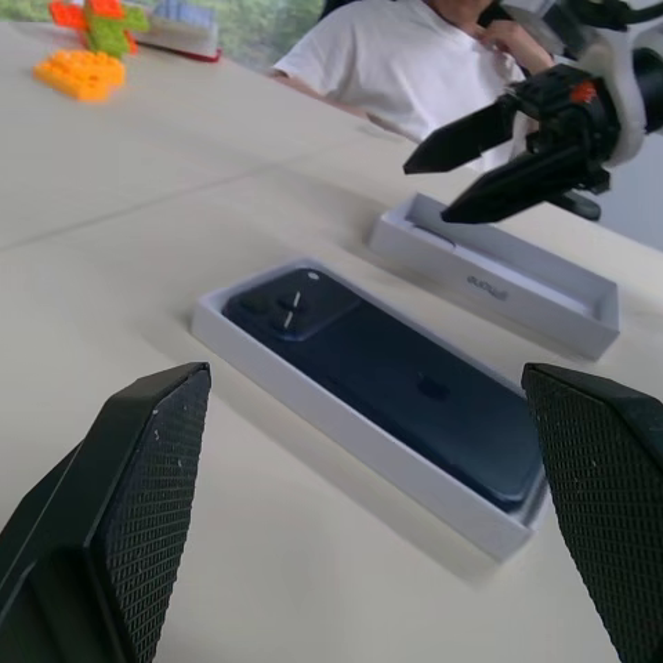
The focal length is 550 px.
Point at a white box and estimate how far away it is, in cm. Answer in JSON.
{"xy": [536, 304], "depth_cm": 35.8}
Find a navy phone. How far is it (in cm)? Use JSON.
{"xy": [445, 408], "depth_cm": 23.3}
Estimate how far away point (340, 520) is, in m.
0.20
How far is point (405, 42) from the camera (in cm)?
95.4
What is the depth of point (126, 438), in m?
0.07
